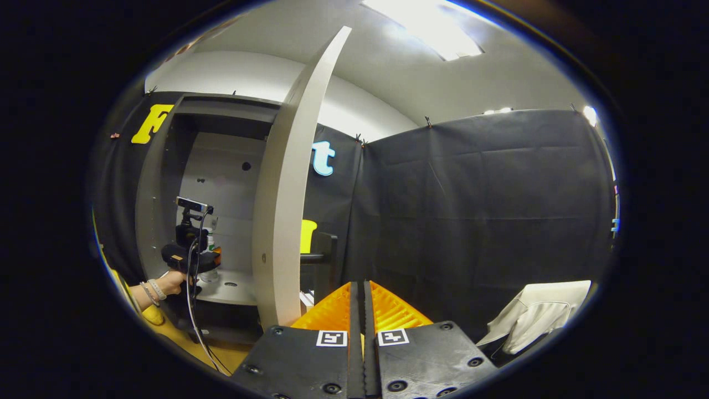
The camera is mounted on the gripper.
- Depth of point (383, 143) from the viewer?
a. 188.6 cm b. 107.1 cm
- b
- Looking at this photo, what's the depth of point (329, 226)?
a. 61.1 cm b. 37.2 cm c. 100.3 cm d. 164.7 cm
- c
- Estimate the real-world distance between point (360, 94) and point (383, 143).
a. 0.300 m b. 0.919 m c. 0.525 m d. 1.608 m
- d
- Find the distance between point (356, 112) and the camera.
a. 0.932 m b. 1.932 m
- b
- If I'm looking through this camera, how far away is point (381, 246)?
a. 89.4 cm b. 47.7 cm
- a
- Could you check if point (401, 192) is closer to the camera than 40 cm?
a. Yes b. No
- b
